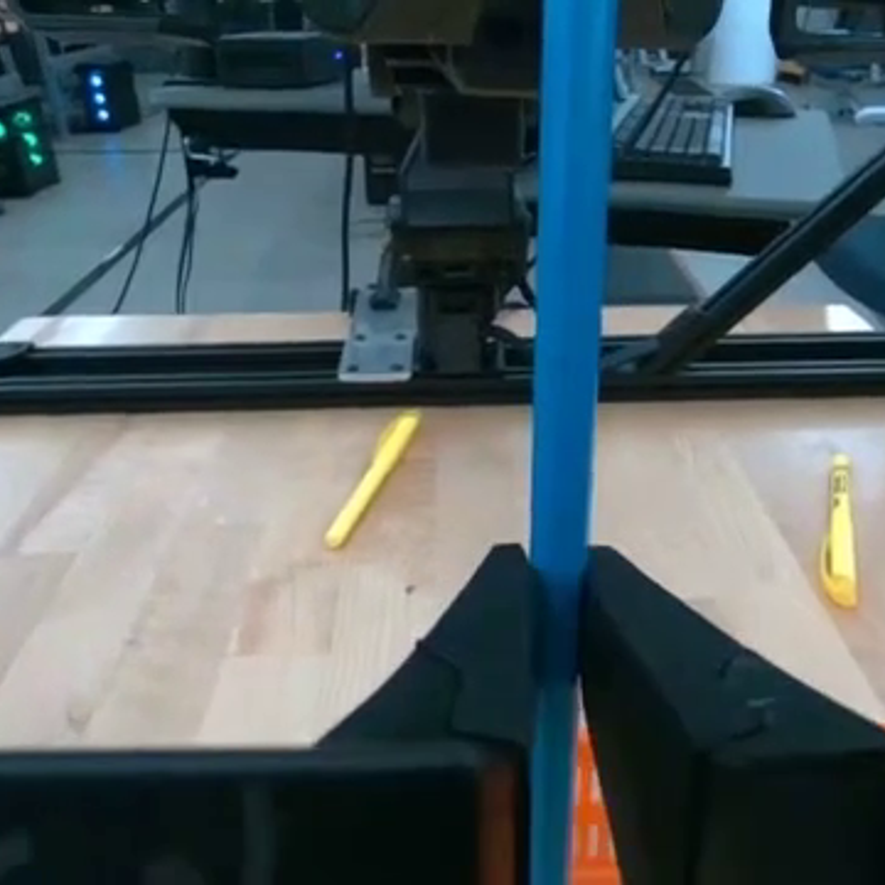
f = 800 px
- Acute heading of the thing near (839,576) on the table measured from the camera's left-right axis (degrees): 67
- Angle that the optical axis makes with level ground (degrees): 32
